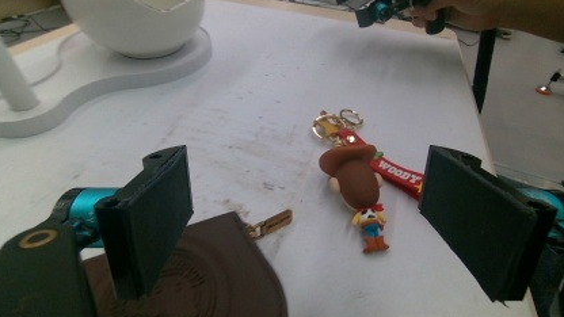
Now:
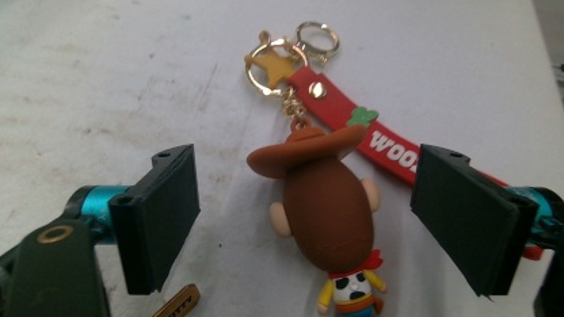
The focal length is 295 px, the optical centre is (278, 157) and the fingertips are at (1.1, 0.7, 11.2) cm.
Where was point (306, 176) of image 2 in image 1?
[348, 165]
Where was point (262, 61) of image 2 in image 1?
[322, 124]
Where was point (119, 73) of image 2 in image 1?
[244, 124]
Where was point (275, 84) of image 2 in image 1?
[329, 135]
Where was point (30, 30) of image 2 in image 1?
[197, 100]
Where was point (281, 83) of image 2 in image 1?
[332, 135]
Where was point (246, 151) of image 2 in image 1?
[313, 163]
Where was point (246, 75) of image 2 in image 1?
[311, 130]
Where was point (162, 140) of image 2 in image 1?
[269, 154]
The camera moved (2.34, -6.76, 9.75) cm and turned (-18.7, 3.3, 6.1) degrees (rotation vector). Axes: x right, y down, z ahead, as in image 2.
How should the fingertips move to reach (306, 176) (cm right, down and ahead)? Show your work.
Match in image 1: (348, 165)
Lens distortion: small
With the camera's turn undone = (348, 165) rotated by (18.7, -3.3, -6.1) degrees = (328, 60)
Disparity in y = 60 − 176 = -116 px
Pixels from centre = 60 − 157 = -97 px
Depth = (focal length × move down − pixels from centre × move ahead) ÷ disparity = (295 × (-6.76) − (-97) × 9.75) ÷ (-116) = (-1994.2 − (-945.75)) ÷ (-116) = -1048.45 ÷ (-116) = 9.0 cm
Right of the camera = (x − centre x) × depth ÷ focal length = (306 − 278) × 9.0 ÷ 295 = 0.9 cm
Down from the camera = (y − centre y) × depth ÷ focal length = (176 − 157) × 9.0 ÷ 295 = 0.6 cm
Offset = (right, down, depth) − fingertips = (0.9, 0.6, 9.0) − (1.1, 0.7, 11.2) = (-0.2, -0.1, -2.2) cm
Between the fingers? yes
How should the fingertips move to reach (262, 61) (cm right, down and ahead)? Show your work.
Match in image 1: (322, 124)
Lens distortion: small
With the camera's turn undone = (322, 124) rotated by (18.7, -3.3, -6.1) degrees = (299, 15)
Disparity in y = 15 − 61 = -46 px
Pixels from centre = 15 − 157 = -142 px
Depth = (focal length × move down − pixels from centre × move ahead) ÷ disparity = (295 × (-6.76) − (-142) × 9.75) ÷ (-46) = (-1994.2 − (-1384.5)) ÷ (-46) = -609.7 ÷ (-46) = 13.3 cm
Right of the camera = (x − centre x) × depth ÷ focal length = (262 − 278) × 13.3 ÷ 295 = -0.7 cm
Down from the camera = (y − centre y) × depth ÷ focal length = (61 − 157) × 13.3 ÷ 295 = -4.3 cm
Offset = (right, down, depth) − fingertips = (-0.7, -4.3, 13.3) − (1.1, 0.7, 11.2) = (-1.8, -5.0, 2.1) cm
Between the fingers? no
